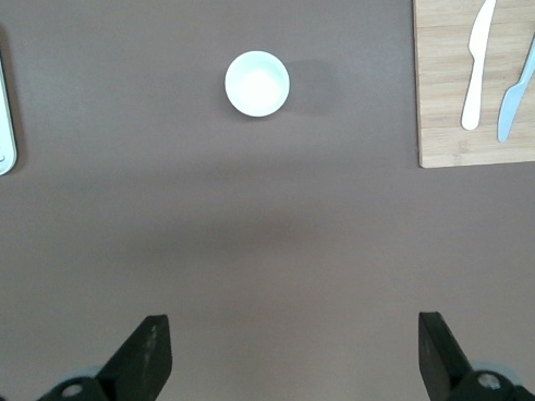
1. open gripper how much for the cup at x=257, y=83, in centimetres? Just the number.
8.0
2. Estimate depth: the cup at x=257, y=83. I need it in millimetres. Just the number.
552
